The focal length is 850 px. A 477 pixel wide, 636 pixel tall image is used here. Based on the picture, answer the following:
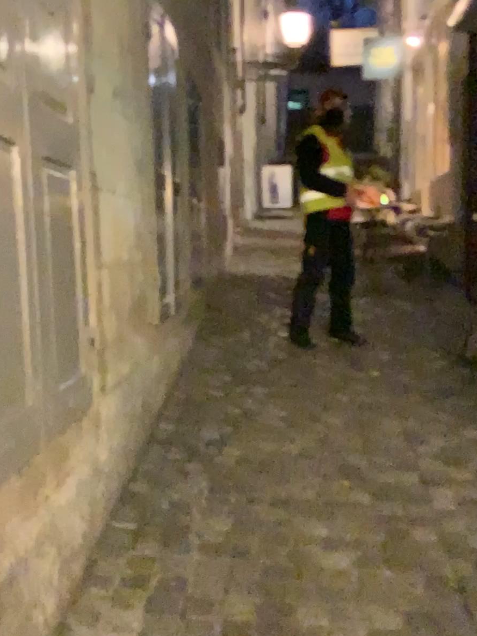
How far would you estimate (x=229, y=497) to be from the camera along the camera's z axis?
126 inches

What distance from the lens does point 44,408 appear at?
236 cm

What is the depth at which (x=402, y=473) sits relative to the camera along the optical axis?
345 centimetres

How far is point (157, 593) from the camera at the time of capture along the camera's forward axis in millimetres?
2458

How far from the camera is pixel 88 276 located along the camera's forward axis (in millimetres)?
2957

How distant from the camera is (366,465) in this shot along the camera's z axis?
3.56 metres

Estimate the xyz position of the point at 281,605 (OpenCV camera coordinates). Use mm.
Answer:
(124, 829, 2405)

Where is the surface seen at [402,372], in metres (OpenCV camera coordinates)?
(0.97, 0.32, 4.96)

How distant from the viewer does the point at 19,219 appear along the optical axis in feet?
6.99

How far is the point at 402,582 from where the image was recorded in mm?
2549

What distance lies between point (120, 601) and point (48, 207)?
3.73ft

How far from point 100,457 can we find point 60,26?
1397 mm

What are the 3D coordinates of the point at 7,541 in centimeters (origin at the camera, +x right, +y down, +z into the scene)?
(-53, 52, 195)

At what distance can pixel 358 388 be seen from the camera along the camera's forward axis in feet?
15.4
